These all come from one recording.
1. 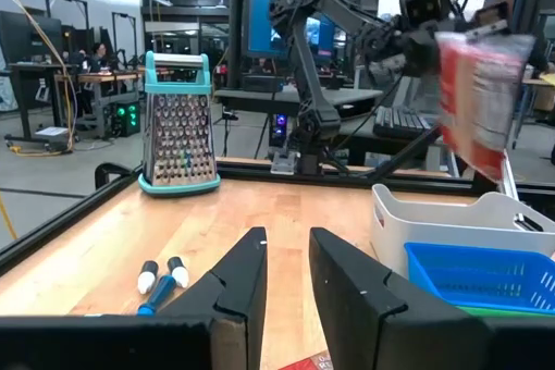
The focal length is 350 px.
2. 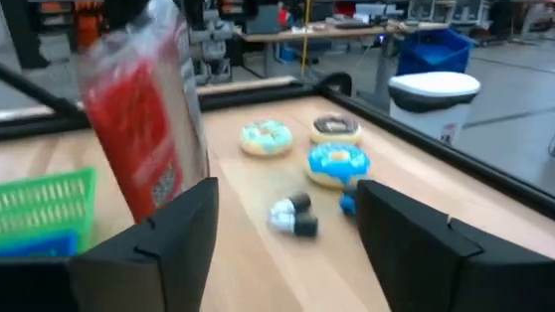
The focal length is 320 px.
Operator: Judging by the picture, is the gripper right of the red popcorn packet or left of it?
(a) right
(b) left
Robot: a
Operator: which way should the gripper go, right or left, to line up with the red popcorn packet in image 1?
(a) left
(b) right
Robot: b
